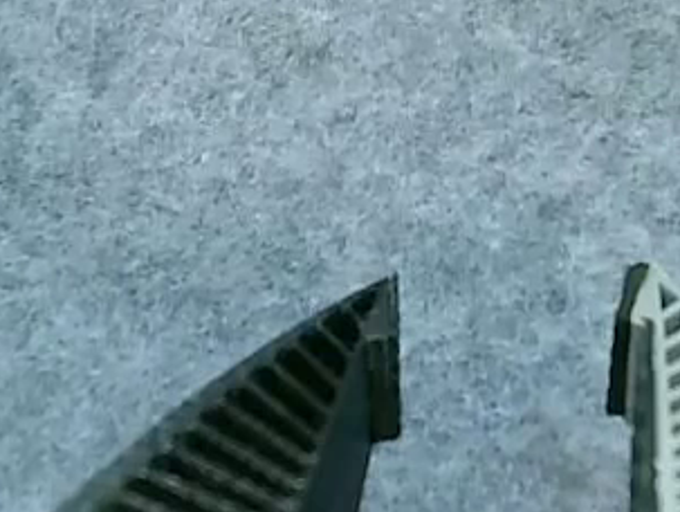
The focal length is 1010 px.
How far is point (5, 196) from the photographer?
16.4cm

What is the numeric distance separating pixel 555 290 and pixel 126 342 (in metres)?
0.06

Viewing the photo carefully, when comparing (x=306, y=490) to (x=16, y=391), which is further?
(x=16, y=391)

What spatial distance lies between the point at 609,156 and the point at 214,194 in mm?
59

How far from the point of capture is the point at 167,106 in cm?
16.0

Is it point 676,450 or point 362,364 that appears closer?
point 676,450

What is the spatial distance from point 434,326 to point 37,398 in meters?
0.06

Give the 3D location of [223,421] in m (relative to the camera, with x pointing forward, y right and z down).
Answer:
(0.104, -0.011, 0.016)

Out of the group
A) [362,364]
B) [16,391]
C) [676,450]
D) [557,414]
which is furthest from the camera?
[16,391]

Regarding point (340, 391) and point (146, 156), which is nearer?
point (340, 391)

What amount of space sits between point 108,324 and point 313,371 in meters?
0.06

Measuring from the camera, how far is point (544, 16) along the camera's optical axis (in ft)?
0.48

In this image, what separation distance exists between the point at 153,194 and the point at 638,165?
0.239 feet

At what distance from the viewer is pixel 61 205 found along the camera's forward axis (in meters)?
0.16

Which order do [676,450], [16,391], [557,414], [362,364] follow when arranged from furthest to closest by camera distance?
[16,391] → [557,414] → [362,364] → [676,450]

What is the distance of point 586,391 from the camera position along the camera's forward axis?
0.14 meters

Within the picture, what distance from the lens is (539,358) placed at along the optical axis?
0.458ft

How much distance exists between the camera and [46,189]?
0.16 meters

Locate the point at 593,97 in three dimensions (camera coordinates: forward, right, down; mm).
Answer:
(143, 37, -23)

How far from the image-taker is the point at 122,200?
0.522 feet

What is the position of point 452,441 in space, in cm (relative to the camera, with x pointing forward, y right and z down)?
(14.1, 1.5, 2.5)

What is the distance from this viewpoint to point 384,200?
0.15 m
